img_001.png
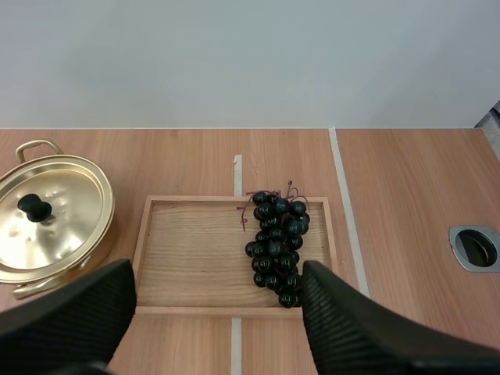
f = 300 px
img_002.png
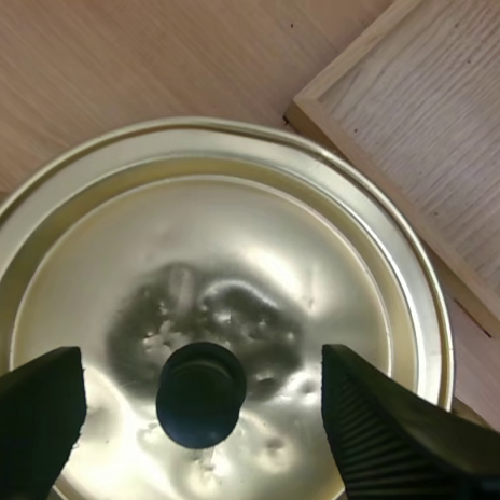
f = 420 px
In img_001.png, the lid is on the left.
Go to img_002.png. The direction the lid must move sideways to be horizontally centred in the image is right.
